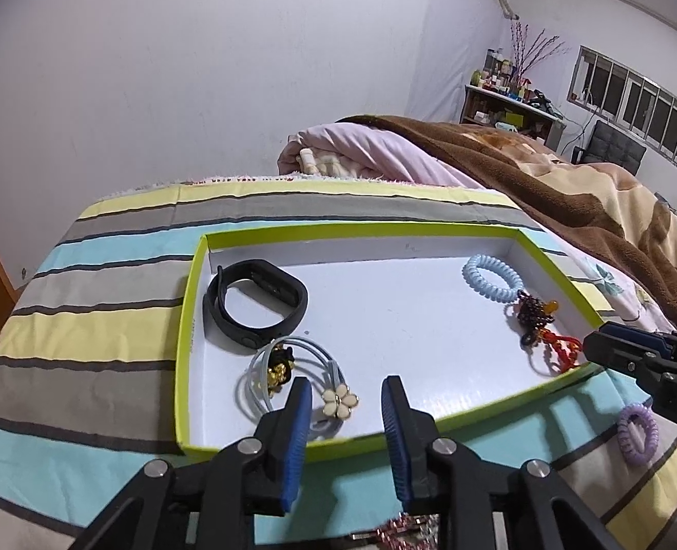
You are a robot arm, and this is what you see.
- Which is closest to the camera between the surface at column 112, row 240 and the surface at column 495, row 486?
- The surface at column 495, row 486
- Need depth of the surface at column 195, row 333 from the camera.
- Approx. 15.5 cm
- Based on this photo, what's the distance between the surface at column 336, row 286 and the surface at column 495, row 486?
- Approx. 17.2 cm
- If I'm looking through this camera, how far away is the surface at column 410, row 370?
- Approx. 17.1 cm
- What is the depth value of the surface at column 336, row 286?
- Approx. 22.0 cm
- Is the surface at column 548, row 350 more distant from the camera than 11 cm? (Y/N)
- Y
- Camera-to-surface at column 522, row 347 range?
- Approx. 19.1 cm
